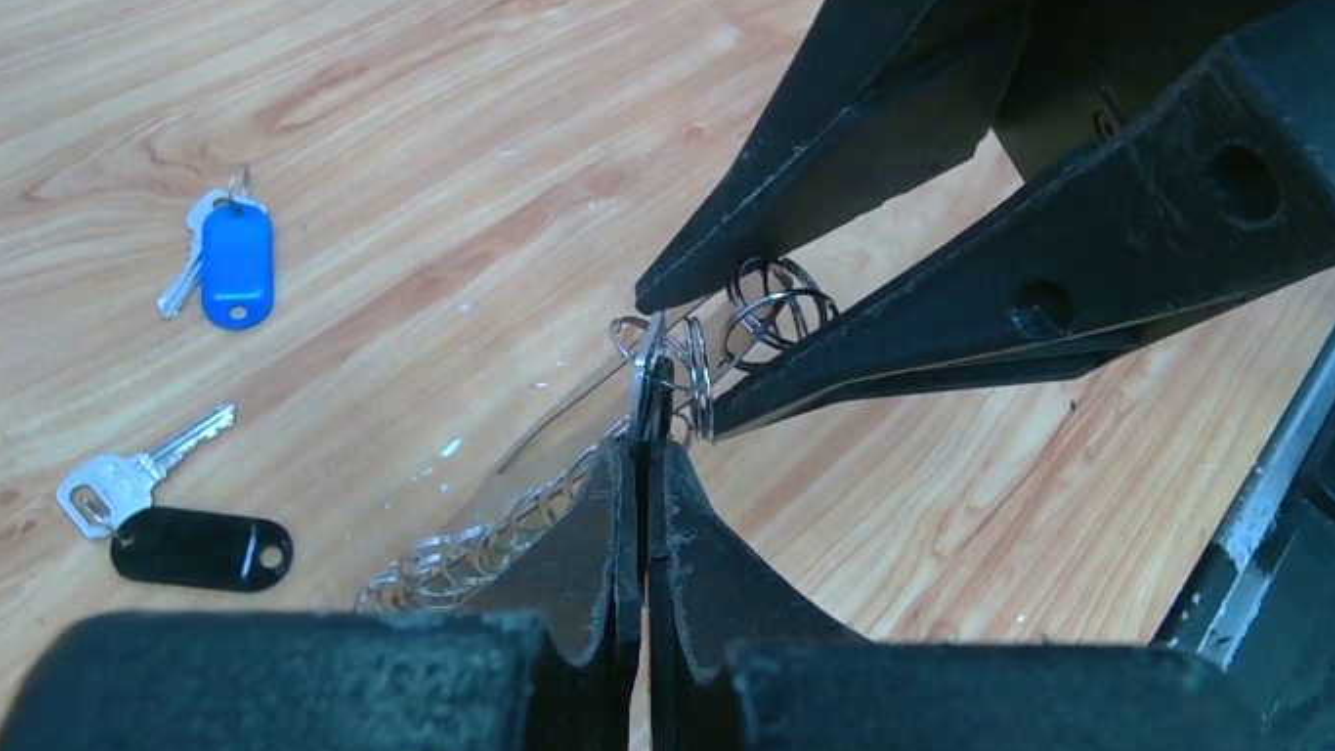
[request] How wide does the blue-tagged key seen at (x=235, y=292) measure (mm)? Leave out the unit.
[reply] 22
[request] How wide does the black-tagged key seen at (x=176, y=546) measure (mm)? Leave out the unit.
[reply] 21
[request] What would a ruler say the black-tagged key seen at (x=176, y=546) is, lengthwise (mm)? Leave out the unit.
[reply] 48
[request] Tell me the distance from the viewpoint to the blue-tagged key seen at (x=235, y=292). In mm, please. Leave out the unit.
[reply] 280
